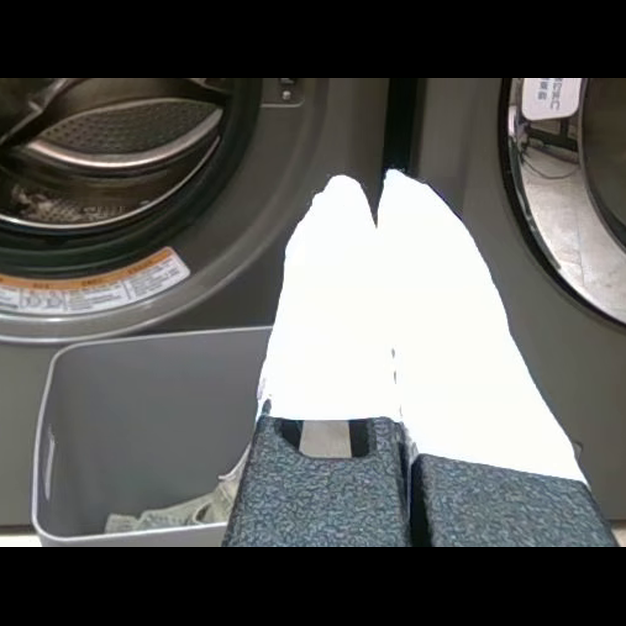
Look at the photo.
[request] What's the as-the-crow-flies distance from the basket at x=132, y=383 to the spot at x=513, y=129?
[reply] About 0.464 m apart.
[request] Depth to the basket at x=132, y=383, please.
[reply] 0.849 m or so.
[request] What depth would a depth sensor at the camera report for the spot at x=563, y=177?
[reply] Looks like 0.768 m.
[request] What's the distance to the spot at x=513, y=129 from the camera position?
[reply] I'd estimate 0.740 m.
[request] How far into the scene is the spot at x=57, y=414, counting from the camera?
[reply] 0.779 m or so.
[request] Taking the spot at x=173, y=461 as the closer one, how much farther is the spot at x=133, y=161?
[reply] Estimated 0.342 m.
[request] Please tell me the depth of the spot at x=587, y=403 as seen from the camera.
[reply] Somewhere near 0.919 m.
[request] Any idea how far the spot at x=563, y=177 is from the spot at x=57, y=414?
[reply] ~0.541 m
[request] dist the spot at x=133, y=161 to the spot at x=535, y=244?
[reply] 0.699 m
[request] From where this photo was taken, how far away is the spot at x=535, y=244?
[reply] 0.808 m.
